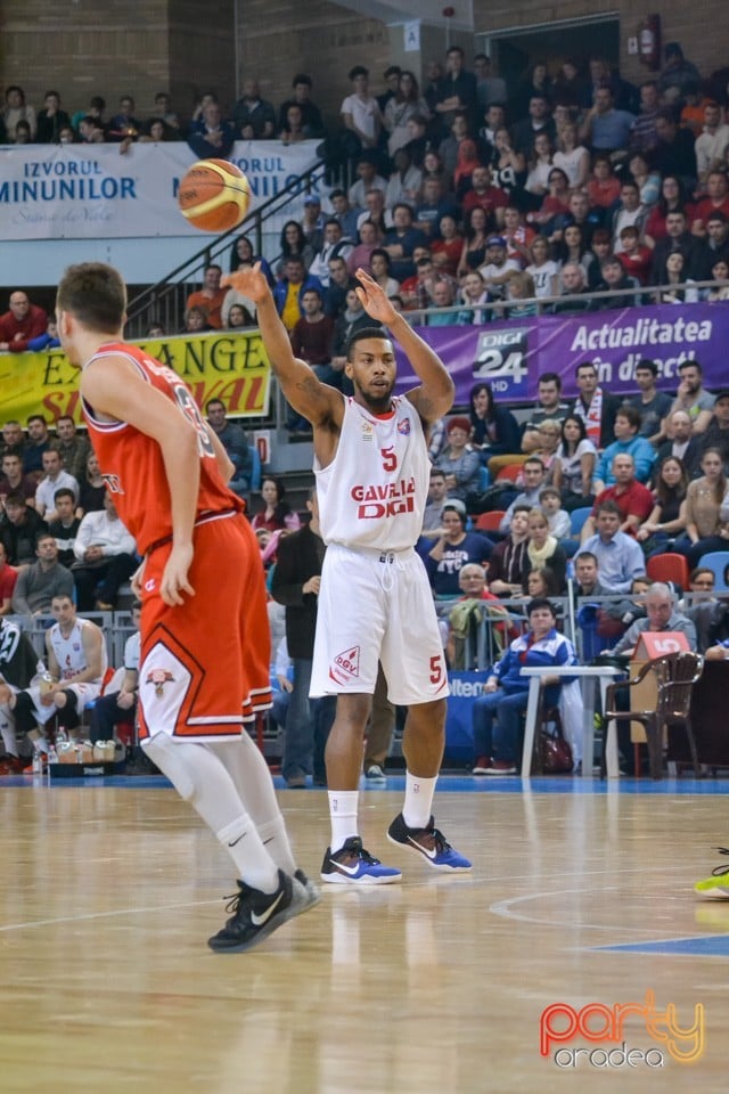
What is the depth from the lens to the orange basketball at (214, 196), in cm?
715.6
